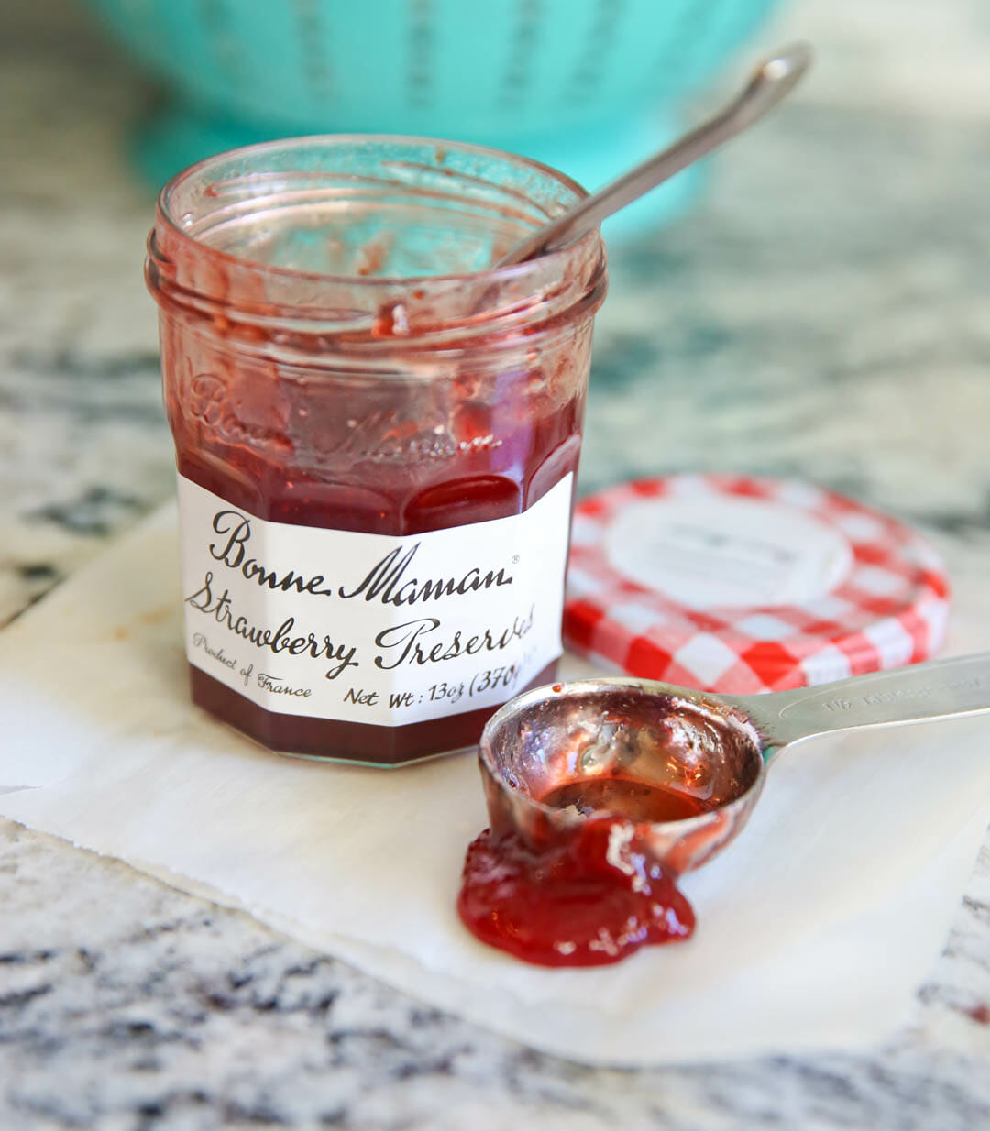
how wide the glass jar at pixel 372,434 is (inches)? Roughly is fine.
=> 3 inches
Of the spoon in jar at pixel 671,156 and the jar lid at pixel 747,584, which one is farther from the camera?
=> the jar lid
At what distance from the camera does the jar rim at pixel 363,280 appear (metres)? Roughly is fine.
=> 0.35 metres
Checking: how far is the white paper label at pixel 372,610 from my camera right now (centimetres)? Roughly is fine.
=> 37 centimetres
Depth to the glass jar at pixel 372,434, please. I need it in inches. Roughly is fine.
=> 14 inches
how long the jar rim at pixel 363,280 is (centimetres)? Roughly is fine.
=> 8 centimetres
